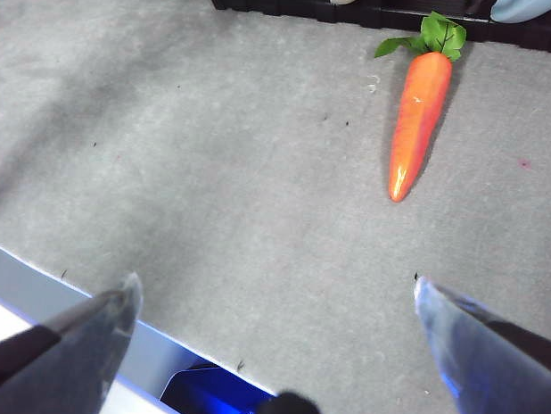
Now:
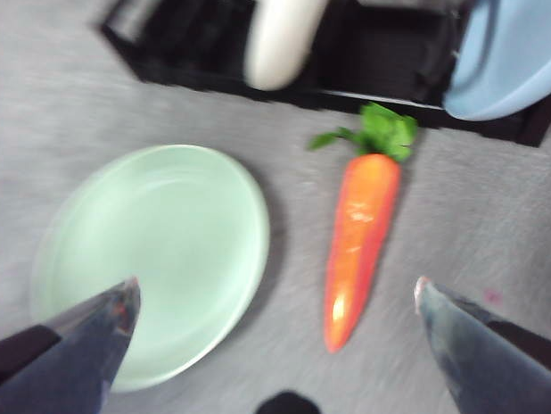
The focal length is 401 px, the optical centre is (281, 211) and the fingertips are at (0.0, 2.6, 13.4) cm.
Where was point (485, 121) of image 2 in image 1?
[521, 24]
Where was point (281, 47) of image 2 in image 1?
out of view
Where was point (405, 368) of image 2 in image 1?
[451, 213]
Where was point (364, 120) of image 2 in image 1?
[422, 29]
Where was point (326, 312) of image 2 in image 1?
[391, 173]
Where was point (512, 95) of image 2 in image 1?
out of view
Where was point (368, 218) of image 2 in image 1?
[427, 101]
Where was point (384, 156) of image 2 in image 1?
[441, 54]
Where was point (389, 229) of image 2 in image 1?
[440, 118]
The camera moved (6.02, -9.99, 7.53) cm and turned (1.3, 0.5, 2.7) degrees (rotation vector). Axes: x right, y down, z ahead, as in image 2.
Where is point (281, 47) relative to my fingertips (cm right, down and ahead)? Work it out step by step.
Same point in image 1: out of view, so can't triangulate
Depth ≈ 28.5 cm
Right of the camera = (x - centre x) × depth / focal length = (281 - 281) × 28.5 / 401 = 0.0 cm
Down from the camera = (y - centre y) × depth / focal length = (47 - 211) × 28.5 / 401 = -11.7 cm
Offset = (right, down, depth) - fingertips = (0.0, -11.7, 28.5) - (0.0, 2.6, 13.4) = (0.0, -14.3, 15.1) cm
Between the fingers? no
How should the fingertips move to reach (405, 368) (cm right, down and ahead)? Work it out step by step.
Same point in image 1: (451, 213)
Lens distortion: small
Corrected for the turn = (451, 213) rotated by (-1.3, -0.5, -2.7) degrees = (447, 214)
Shift in y = 214 - 368 = -154 px
Pixels from centre = 214 - 211 = 3 px
Depth = (focal length × move down - pixels from centre × move ahead) / shift = (401 × (-9.99) - 3 × 7.53) / (-154) = (-4005.99 - 22.59) / (-154) = -4028.58 / (-154) = 26.2 cm
Right of the camera = (x - centre x) × depth / focal length = (405 - 281) × 26.2 / 401 = 8.1 cm
Down from the camera = (y - centre y) × depth / focal length = (368 - 211) × 26.2 / 401 = 10.3 cm
Offset = (right, down, depth) - fingertips = (8.1, 10.3, 26.2) - (0.0, 2.6, 13.4) = (8.1, 7.7, 12.8) cm
Between the fingers? no
